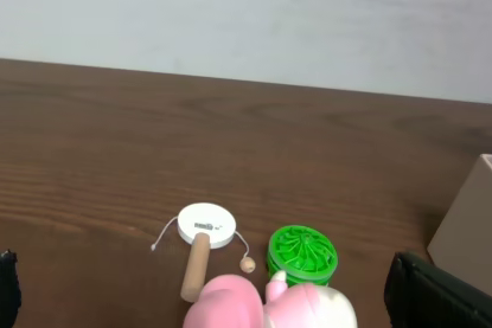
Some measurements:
### If you scatter-plot the objects' pixel coordinates on matplotlib's default y-up axes without inverting them, which of the pink-and-white plush toy located at (306, 320) or the green round ridged toy located at (301, 249) is plotted lower?
the green round ridged toy

### If this image were a map with north pointing up, which of the green round ridged toy located at (301, 249) or the pink-and-white plush toy located at (306, 320) would lie further north?
the green round ridged toy

